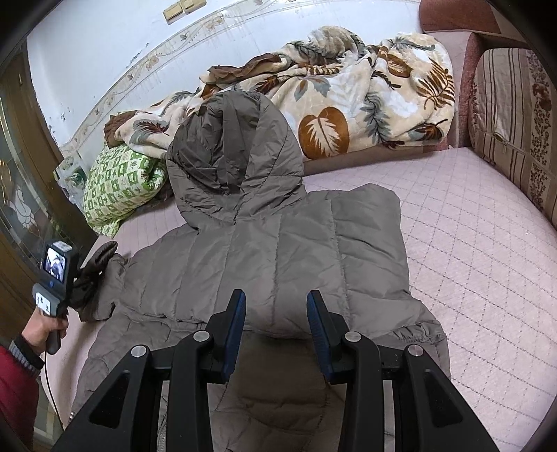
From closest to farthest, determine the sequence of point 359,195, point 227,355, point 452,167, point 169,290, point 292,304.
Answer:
point 227,355, point 292,304, point 359,195, point 169,290, point 452,167

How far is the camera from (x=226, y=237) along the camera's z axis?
1.025 ft

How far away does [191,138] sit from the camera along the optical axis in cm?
37.3

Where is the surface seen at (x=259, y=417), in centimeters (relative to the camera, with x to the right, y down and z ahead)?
(-1.4, 15.3, 13.7)

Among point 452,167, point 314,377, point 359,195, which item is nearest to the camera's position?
point 314,377

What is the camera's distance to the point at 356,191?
24.9 centimetres

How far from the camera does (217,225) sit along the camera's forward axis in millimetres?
366

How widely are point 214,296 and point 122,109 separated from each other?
1.006 metres

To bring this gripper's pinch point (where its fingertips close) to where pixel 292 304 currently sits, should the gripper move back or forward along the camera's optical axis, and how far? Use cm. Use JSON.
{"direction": "forward", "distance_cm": 6.6}

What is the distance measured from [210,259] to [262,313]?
122mm

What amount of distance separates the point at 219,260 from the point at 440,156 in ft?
1.735

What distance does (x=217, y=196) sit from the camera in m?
0.429

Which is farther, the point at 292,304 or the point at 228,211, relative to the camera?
the point at 228,211

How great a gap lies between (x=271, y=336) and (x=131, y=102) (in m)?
1.043

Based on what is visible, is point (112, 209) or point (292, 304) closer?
point (292, 304)

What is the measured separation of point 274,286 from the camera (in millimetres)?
218

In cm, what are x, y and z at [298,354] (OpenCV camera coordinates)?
(2.1, 10.6, 17.6)

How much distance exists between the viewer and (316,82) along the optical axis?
395 mm

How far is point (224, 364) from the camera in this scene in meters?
0.070

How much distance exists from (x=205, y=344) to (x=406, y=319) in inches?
6.43

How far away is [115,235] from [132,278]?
19.10 inches

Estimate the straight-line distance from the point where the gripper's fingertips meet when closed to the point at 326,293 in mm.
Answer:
75

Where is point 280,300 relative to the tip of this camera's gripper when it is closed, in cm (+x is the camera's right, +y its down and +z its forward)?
(0.4, 2.3, 7.4)

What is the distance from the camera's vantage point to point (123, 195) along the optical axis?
1.706 ft

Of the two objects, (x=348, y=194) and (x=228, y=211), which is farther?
(x=228, y=211)

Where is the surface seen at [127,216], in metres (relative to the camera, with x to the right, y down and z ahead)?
(-0.559, -0.088, 0.667)

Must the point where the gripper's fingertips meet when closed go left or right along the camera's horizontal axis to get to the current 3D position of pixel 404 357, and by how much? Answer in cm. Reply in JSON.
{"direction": "right", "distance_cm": 4.8}
